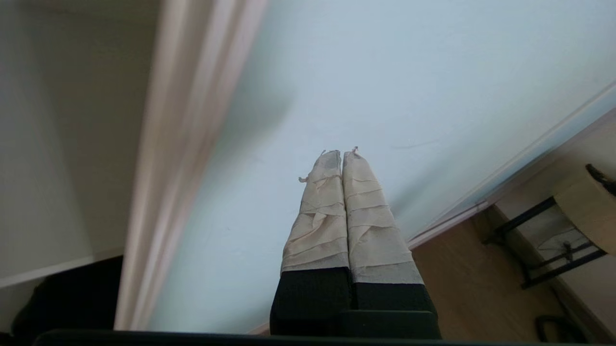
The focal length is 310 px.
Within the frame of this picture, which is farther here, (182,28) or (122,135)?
(122,135)

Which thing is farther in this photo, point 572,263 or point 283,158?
point 572,263

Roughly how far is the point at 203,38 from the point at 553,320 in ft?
6.698

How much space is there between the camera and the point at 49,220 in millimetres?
361

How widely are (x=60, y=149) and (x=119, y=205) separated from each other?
12.2cm

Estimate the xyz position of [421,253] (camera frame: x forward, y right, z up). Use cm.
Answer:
(153.6, 55.2, -37.8)

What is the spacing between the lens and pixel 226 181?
0.788 ft

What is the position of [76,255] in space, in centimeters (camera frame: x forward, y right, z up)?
(34.9, -26.2, -9.0)

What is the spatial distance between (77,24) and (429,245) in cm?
159.1

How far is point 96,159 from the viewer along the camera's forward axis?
0.443m

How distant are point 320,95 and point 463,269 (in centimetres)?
164.6

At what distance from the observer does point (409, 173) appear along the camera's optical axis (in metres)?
0.437

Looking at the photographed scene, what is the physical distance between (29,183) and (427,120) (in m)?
0.471

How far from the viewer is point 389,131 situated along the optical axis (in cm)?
29.4

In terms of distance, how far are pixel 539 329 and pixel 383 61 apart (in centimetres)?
184.0

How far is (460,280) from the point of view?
1512 millimetres

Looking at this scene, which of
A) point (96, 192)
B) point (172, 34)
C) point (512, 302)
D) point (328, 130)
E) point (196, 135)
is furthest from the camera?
point (512, 302)

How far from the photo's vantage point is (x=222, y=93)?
0.172 metres

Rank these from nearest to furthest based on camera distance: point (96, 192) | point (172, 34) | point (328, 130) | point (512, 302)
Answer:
1. point (172, 34)
2. point (328, 130)
3. point (96, 192)
4. point (512, 302)

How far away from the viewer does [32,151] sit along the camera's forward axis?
1.342 ft

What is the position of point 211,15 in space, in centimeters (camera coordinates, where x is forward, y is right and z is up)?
(13.6, -4.3, 7.0)

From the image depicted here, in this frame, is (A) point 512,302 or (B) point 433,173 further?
(A) point 512,302

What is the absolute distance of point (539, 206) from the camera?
5.411 ft
